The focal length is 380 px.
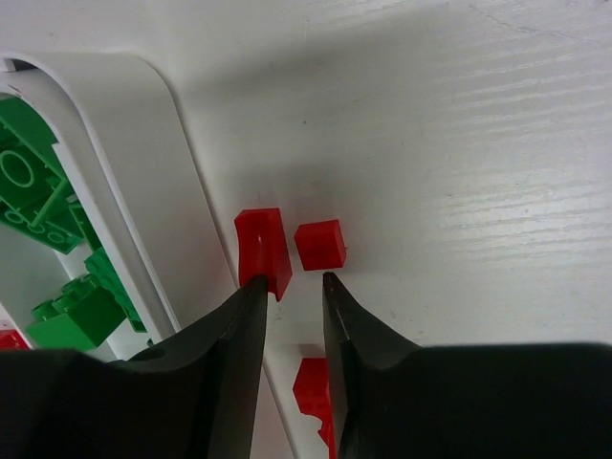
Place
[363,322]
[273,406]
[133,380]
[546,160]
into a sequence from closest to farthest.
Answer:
[133,380], [363,322], [546,160], [273,406]

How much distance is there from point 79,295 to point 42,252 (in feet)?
0.11

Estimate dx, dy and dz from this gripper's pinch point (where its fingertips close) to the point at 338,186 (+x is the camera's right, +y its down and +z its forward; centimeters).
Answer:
(1.6, -3.6, -1.1)

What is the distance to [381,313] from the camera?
16.1cm

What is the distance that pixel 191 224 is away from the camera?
141mm

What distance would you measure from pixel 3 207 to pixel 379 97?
147 mm

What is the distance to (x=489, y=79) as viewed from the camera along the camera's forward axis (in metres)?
0.11

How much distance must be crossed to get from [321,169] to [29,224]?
0.11 metres

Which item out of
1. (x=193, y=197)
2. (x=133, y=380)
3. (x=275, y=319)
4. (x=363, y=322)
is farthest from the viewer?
(x=275, y=319)

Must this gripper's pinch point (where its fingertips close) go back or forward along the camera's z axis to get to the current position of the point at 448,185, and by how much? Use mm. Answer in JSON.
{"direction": "back", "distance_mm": 20}

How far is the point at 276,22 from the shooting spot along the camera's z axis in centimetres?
11.7

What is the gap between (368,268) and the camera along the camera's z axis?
15.2cm

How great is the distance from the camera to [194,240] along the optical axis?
0.14 meters

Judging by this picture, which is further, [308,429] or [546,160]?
[308,429]

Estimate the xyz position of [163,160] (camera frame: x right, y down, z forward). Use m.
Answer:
(-0.049, -0.025, 0.129)

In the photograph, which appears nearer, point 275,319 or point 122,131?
point 122,131

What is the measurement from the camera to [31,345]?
0.16 meters

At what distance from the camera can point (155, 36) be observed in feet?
0.42

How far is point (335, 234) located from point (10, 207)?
0.385ft

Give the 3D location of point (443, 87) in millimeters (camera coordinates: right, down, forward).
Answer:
(42, -44, 115)

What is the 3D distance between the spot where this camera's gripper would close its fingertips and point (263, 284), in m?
0.02

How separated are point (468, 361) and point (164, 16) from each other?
138mm

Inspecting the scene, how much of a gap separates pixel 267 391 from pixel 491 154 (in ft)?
0.50

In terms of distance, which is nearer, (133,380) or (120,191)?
(133,380)

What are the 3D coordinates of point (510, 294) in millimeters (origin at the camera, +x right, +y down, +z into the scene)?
(77, 23, 142)

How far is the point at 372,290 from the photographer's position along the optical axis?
0.16m

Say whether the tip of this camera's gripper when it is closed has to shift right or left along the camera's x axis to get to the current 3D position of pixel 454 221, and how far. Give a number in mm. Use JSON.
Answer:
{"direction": "right", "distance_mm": 58}
